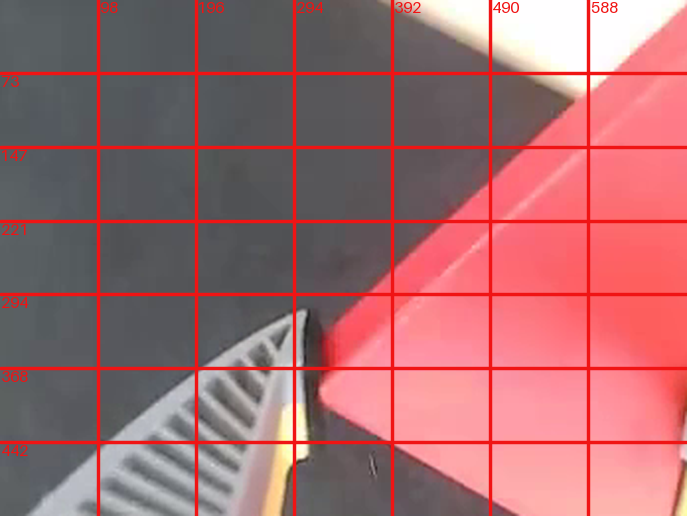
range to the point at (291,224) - 8.3 inches
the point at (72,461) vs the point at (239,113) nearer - the point at (239,113)
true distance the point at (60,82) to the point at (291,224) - 2.4 inches
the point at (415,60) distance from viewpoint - 7.4 inches
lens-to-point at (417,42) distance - 7.4 inches
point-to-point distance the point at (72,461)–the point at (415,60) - 5.7 inches
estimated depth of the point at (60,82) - 8.0 inches
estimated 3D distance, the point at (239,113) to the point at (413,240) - 1.9 inches
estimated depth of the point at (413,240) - 8.1 inches
